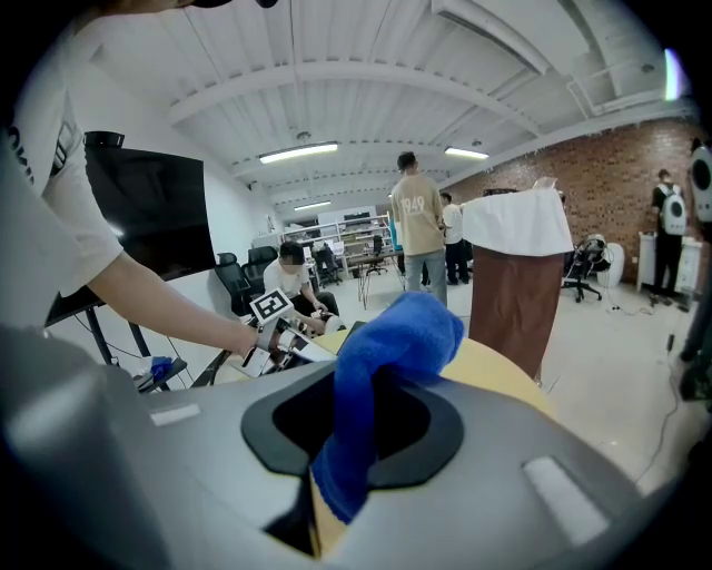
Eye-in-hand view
How far do you reckon the spot at (464, 145) is from the blue cloth at pixel (388, 344)?
Somewhere around 4.90 meters.
What distance is the spot at (345, 385) from the camera at?
It's about 0.08 meters away.
Guess how far the spot at (340, 327) is from the lens.
Approximately 1.39 meters.
How far does the spot at (335, 290) sit from the spot at (340, 327)?
Around 2.31 meters, point to point.
How far away does the blue cloth at pixel (388, 344) sit from the point where this was shot?
0.08 meters or so.
depth of the spot at (374, 159)
Roughly 3.47 meters from the viewpoint.
Does the spot at (456, 297) lie beyond 1 meter of the camera? Reply YES or NO.
YES
Find the distance between the spot at (464, 145) and the camera.
The spot at (464, 145) sits about 2.87 meters away.
